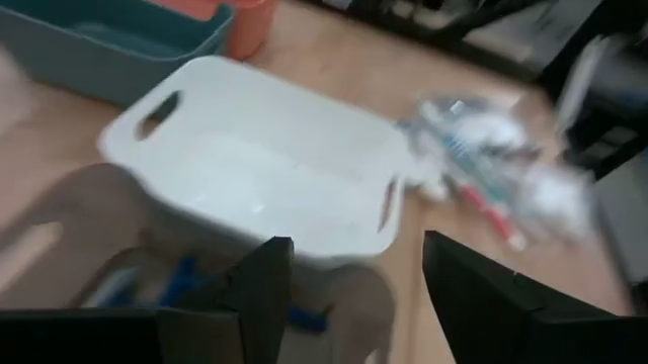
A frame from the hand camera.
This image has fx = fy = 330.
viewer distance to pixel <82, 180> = 8 in
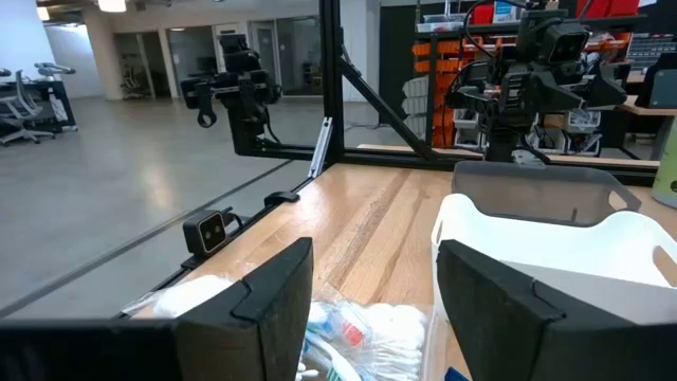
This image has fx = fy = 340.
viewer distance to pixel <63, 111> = 178 in
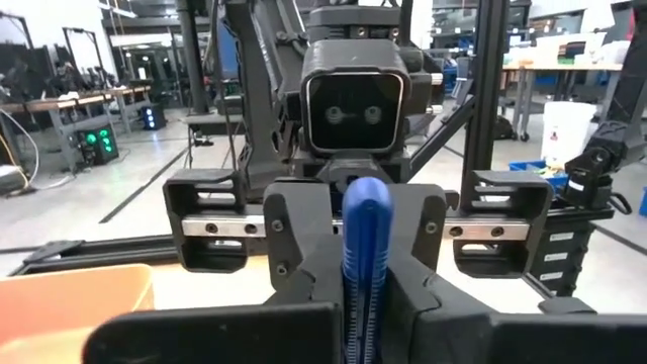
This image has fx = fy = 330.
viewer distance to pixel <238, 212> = 7 in
